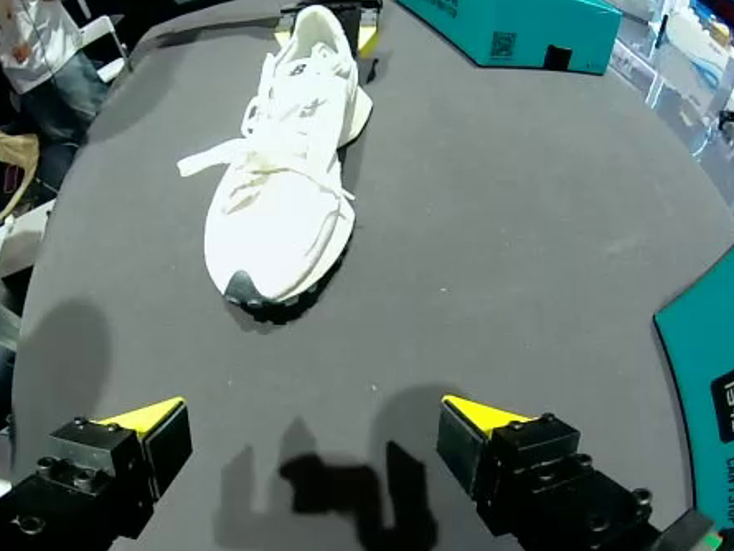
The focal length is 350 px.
Of the spot at pixel (482,101) and the shoe at pixel (282,164), the one in front from the camera's view is the shoe at pixel (282,164).
The range from the camera to the spot at pixel (579,391) is 21.4 cm.
Of the spot at pixel (141,370) and the spot at pixel (12,277), the more distant from the viewpoint is the spot at pixel (12,277).
The camera's distance to the spot at pixel (159,449) comes out to 7.7 cm.
Measured from the camera, the spot at pixel (50,419) is 18.9 cm away.
From the shoe at pixel (282,164) to the spot at pixel (543,367) it is 23.4 cm.
